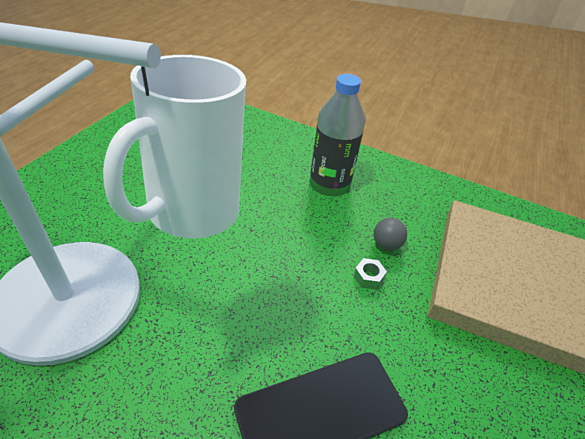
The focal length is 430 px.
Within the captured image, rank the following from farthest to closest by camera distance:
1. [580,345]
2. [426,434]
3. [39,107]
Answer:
1. [580,345]
2. [426,434]
3. [39,107]

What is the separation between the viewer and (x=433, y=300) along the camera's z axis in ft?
1.604

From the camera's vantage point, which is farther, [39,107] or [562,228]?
[562,228]

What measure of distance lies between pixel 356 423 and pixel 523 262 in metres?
0.296

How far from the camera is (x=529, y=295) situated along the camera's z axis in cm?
49.3

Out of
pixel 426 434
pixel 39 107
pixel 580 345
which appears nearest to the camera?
pixel 39 107

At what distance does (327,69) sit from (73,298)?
7.722 ft

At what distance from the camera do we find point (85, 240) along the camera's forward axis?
0.533 metres

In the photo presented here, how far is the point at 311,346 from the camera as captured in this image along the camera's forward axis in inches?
17.92

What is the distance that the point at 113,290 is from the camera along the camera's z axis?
1.536ft

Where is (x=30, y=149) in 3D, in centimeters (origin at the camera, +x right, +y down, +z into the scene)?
(-111.0, -29.6, 180.9)

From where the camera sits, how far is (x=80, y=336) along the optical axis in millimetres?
427

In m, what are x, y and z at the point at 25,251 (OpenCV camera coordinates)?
(-0.321, 0.038, 0.514)

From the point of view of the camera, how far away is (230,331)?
46.1 centimetres

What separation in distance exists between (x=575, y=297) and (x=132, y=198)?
1.875ft

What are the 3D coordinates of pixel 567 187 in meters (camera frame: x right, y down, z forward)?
(1.235, -0.143, 1.917)

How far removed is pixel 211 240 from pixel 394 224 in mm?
233

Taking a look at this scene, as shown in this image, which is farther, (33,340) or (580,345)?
(580,345)

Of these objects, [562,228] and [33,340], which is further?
[562,228]

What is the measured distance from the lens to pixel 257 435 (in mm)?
381

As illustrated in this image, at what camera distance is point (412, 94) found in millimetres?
2416

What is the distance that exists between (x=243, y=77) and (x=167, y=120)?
0.058 metres
